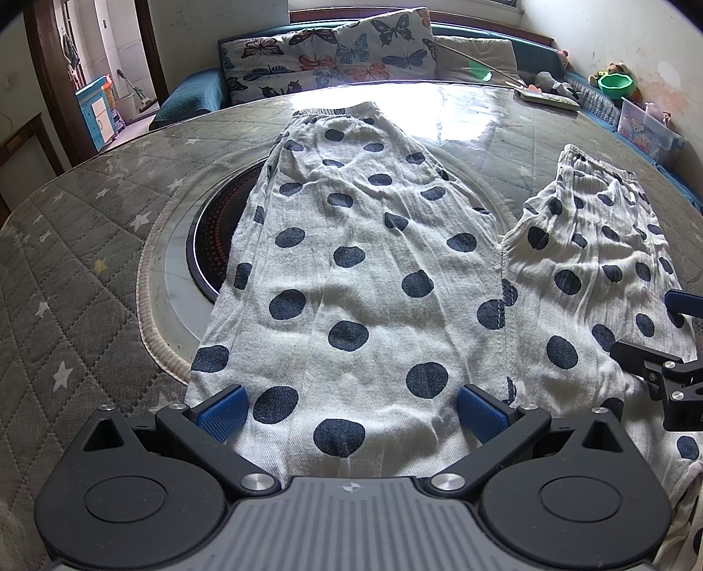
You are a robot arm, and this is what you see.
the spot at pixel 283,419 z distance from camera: 14.0 centimeters
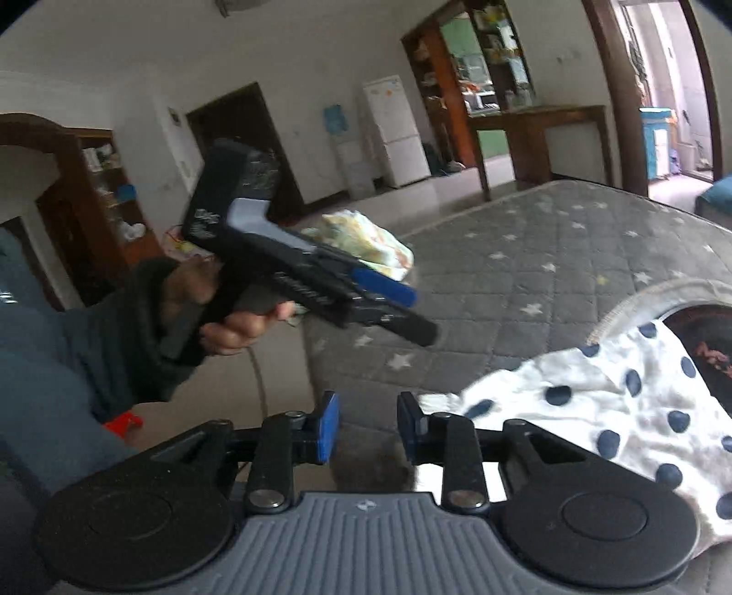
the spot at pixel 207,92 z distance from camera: 324.8 centimeters
